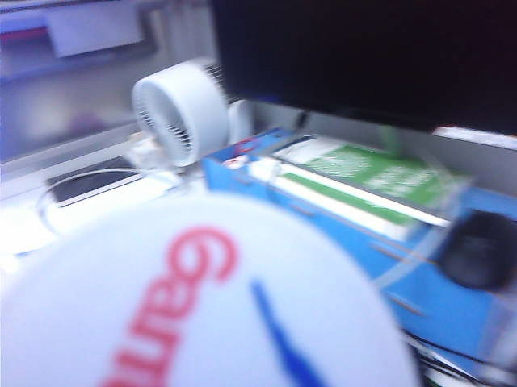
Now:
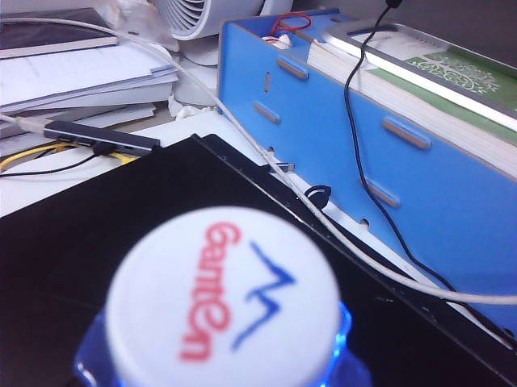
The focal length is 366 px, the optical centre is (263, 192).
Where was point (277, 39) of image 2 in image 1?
[238, 159]
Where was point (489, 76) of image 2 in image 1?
[367, 159]
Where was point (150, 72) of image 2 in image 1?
[164, 192]
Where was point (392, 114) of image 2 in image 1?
[294, 200]
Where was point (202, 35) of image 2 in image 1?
[195, 160]
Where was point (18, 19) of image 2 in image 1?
[77, 176]
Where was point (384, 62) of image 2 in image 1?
[293, 167]
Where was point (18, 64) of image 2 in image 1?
[81, 205]
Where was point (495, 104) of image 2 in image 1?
[353, 182]
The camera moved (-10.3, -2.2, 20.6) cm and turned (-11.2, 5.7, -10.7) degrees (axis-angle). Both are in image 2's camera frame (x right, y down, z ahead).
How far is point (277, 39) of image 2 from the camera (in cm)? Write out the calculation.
Match in image 1: (238, 159)
Lens distortion: small
Without the rotation = (238, 159) rotated by (11.2, -5.7, 10.7) degrees = (213, 76)
Disparity in x = 213 - 277 = -64 px
Pixels from centre = 213 - 263 = -50 px
Depth = (focal length * move right - pixels from centre * move ahead) / disparity = (366 * (-10.3) - (-50) * 20.6) / (-64) = (-3769.8 - (-1030)) / (-64) = -2739.8 / (-64) = 42.8 cm
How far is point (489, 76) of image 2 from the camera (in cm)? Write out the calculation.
Match in image 1: (367, 159)
Lens distortion: small
Without the rotation = (367, 159) rotated by (11.2, -5.7, 10.7) degrees = (342, 104)
Disparity in x = 342 - 489 = -147 px
Pixels from centre = 342 - 263 = 79 px
Depth = (focal length * move right - pixels from centre * move ahead) / disparity = (366 * (-10.3) - 79 * 20.6) / (-147) = (-3769.8 - 1627.4) / (-147) = -5397.2 / (-147) = 36.7 cm
